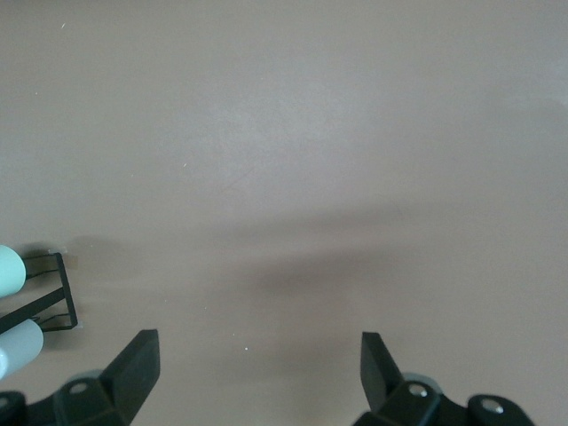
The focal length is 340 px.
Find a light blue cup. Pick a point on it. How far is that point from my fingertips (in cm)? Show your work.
Where the fingertips would meet: pixel (263, 339), depth ≈ 16.4 cm
Light blue cup: pixel (12, 268), depth ≈ 47.7 cm
Forward = object depth - fingertip depth = 47.7 - 16.4 = 31.3 cm
Right of the fingertips ≈ -37.3 cm
Down from the fingertips ≈ 1.6 cm
Straight-line distance = √(forward² + right² + down²) = √(31.3² + (-37.3)² + 1.6²) = 48.7 cm
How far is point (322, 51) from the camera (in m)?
0.522
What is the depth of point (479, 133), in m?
0.538
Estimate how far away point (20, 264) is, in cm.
49.0
